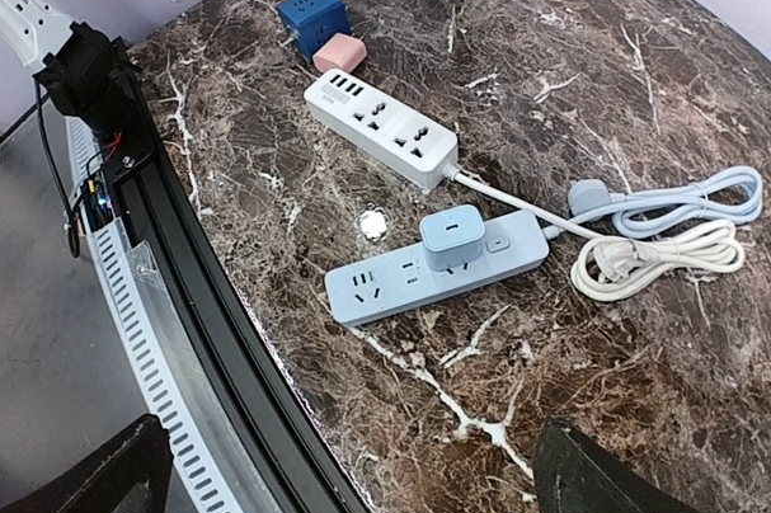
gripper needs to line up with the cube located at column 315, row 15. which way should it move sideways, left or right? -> Left.
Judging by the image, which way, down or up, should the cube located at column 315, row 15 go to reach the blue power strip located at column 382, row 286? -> Down.
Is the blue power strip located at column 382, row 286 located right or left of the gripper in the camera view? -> Right.
